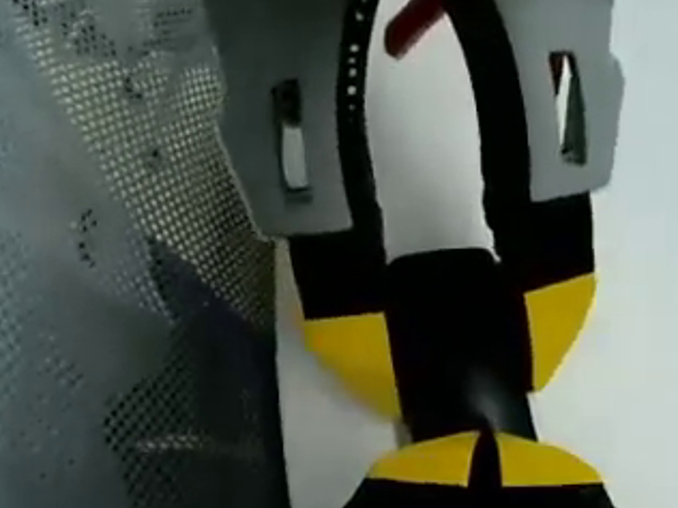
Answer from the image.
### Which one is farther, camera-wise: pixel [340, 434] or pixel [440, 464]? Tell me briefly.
Seen from the camera, of pixel [340, 434] and pixel [440, 464] the further one is pixel [340, 434].

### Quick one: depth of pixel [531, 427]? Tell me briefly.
Seen from the camera, pixel [531, 427] lies at a depth of 122 mm.

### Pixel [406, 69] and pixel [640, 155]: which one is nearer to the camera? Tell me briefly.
Of pixel [406, 69] and pixel [640, 155], the one in front from the camera's view is pixel [640, 155].

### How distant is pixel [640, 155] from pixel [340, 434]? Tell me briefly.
The Euclidean distance from pixel [340, 434] to pixel [640, 155] measures 169 mm.

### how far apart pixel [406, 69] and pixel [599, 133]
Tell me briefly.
As the crow flies, pixel [406, 69] to pixel [599, 133] is 132 mm.

